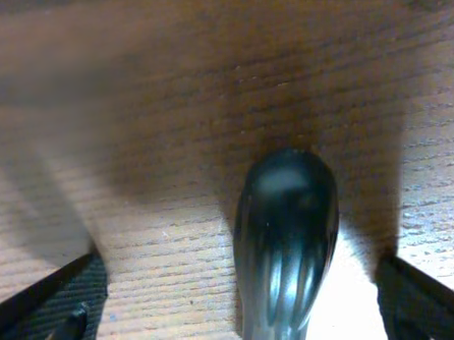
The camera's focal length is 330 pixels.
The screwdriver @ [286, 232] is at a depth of 2.5 in.
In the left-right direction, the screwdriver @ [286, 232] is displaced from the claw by 0.4 in to the right.
